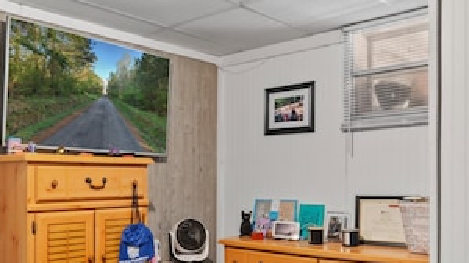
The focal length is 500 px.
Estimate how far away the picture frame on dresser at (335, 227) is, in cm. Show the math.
Edge pixels: (337, 210), (337, 241)
Real size ≈ 22.3 cm
Size in pixels = 241 - 210 = 31 px
Depth = focal length * real size / size in pixels = 500 * 22.3 / 31 = 359.7 cm
